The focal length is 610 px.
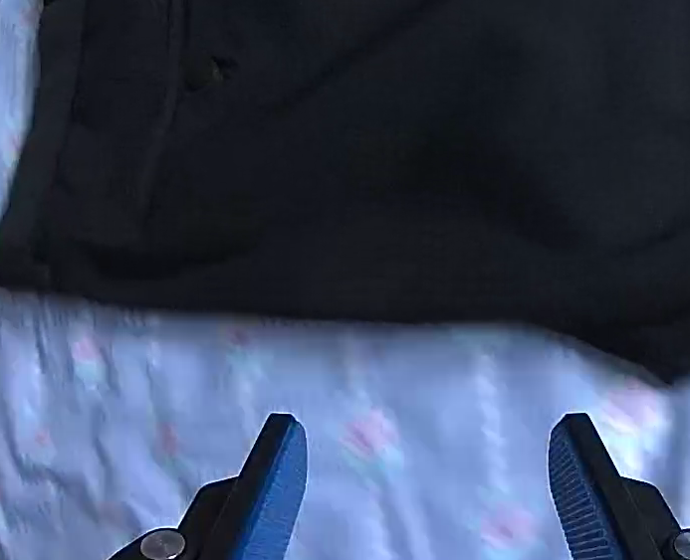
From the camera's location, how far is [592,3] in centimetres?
19.5

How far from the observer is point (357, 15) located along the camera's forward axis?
228mm

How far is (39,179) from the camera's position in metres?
0.292

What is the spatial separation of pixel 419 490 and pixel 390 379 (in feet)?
0.146

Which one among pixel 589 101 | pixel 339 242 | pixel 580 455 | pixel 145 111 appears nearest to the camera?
pixel 580 455

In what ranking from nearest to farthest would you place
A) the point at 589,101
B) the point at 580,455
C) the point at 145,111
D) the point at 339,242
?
the point at 580,455
the point at 589,101
the point at 339,242
the point at 145,111

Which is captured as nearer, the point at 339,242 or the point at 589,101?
the point at 589,101

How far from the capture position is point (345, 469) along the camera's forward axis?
23.3 cm

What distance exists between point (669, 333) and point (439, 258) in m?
0.082

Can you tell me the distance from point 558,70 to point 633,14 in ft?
0.124

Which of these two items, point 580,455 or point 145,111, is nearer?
point 580,455

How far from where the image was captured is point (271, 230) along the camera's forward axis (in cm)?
23.4

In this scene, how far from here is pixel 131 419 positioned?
0.911 feet

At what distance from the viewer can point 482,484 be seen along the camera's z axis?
213 mm

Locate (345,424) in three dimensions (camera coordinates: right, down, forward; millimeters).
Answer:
(0, 56, 234)

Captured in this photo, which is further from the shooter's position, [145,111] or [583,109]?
[145,111]

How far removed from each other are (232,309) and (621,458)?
157 millimetres

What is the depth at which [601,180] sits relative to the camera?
0.621 feet

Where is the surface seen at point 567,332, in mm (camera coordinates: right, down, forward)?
(74, 18, 196)

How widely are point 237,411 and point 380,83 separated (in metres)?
0.145

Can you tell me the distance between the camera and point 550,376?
0.207m

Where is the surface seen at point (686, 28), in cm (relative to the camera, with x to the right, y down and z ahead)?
(12.1, -9.2, 18.3)

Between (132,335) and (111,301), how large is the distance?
2.1 cm
